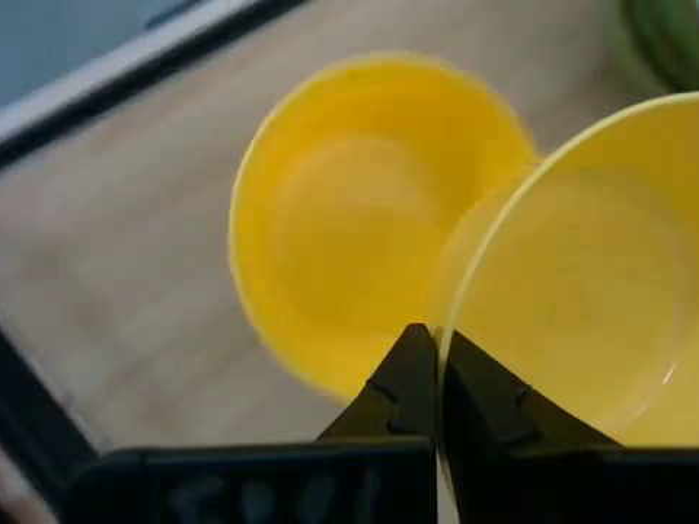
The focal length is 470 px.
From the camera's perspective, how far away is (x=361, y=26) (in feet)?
1.174

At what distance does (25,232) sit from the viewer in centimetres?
33.7

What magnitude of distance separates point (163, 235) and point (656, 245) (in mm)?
298

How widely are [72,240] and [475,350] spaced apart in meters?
0.327

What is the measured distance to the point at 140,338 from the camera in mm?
333

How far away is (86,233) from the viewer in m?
0.337

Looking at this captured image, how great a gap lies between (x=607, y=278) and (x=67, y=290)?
0.332m

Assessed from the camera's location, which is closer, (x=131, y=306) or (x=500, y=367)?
(x=500, y=367)

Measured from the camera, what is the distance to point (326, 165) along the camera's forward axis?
23.4 cm

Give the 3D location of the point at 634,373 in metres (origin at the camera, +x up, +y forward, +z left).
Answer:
(-0.038, 0.152, -0.098)

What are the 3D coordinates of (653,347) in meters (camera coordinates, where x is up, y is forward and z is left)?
(-0.029, 0.152, -0.105)

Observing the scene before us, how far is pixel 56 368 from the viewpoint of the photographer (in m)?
0.331

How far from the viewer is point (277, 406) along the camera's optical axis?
330mm

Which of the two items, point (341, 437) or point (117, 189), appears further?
point (117, 189)

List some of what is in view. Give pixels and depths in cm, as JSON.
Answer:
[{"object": "plain bright yellow mini bowl", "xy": [612, 277], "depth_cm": 14.4}]

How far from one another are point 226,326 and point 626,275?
26.0cm

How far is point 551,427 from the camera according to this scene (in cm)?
6.0

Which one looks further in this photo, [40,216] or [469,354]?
[40,216]
